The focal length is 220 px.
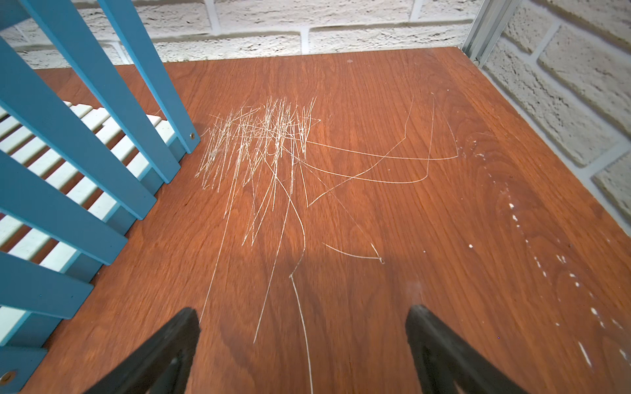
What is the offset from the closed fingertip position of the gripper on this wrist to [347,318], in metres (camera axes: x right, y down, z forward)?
(0.028, 0.026, 0.050)

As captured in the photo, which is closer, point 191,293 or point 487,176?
point 191,293

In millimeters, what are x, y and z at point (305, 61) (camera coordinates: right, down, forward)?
(1, -184, 332)

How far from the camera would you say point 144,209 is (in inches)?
7.52

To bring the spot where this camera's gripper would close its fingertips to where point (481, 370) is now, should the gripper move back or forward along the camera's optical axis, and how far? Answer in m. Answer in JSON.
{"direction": "back", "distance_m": 0.035}

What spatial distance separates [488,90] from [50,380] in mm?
472

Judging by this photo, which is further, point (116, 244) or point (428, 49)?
point (428, 49)

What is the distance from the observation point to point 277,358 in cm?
13.5

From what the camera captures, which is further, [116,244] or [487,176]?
[487,176]

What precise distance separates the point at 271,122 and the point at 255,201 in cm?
10.3

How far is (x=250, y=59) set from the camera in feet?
1.123

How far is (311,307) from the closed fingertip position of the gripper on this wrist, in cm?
5.9

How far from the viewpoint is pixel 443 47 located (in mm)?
342

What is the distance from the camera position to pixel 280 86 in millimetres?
297

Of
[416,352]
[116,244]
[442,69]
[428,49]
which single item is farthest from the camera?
[428,49]

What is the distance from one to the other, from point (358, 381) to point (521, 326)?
0.359 feet

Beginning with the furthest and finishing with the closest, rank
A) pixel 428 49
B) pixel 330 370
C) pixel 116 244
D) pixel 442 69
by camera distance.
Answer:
pixel 428 49 → pixel 442 69 → pixel 116 244 → pixel 330 370

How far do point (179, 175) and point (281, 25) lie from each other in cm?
28.1

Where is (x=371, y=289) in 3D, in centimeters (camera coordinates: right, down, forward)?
(4.7, 6.3, 15.5)

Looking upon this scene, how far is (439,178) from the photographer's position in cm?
20.5

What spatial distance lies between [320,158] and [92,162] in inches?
6.88

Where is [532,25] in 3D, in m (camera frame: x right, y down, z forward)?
(0.289, -0.198, 0.279)

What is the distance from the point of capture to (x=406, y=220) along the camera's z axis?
0.600 feet

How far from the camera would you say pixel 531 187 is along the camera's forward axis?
197mm

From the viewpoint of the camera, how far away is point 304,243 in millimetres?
175

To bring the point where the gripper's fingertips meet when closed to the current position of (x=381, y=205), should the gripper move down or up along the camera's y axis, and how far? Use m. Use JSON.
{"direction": "up", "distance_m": 0.041}
